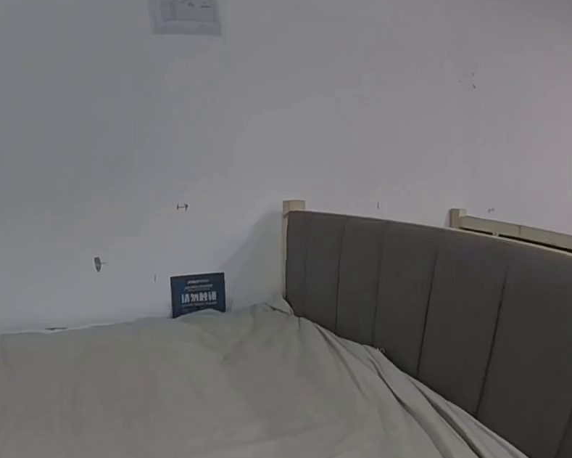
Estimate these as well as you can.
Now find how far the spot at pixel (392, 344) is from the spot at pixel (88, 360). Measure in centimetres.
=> 66.5 centimetres
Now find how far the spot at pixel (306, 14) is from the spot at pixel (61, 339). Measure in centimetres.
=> 136.1 centimetres
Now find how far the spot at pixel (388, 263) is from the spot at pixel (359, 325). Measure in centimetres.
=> 16.2 centimetres
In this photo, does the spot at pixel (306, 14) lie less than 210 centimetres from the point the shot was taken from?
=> yes
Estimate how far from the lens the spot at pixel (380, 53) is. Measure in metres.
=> 1.569 metres
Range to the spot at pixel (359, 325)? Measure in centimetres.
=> 91.8 centimetres
